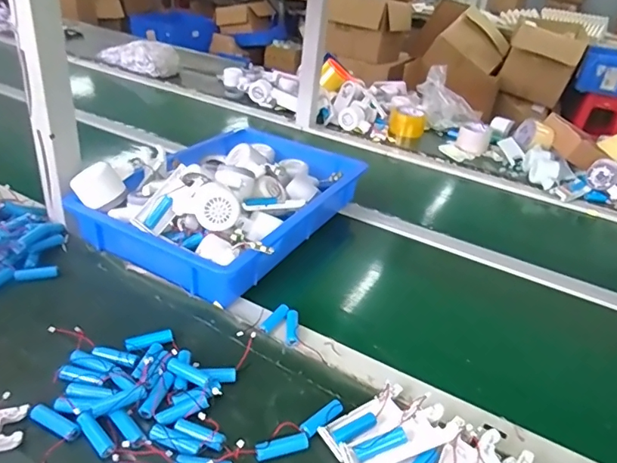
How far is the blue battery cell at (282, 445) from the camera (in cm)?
46.1
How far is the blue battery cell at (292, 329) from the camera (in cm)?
59.6
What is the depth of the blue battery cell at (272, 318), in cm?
60.4
